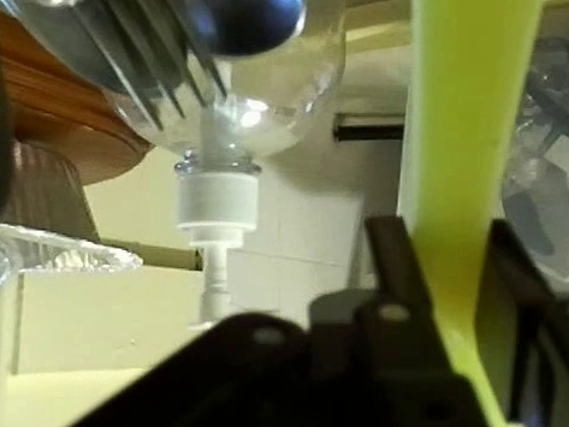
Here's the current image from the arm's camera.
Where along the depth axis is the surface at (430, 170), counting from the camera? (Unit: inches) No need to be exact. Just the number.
6
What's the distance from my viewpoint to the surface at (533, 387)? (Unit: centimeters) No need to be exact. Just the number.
13
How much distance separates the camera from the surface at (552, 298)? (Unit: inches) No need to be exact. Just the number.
5
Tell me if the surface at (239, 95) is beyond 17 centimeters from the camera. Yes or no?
yes
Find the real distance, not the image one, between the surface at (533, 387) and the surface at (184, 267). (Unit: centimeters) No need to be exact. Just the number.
74
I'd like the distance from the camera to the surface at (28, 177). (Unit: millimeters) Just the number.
479
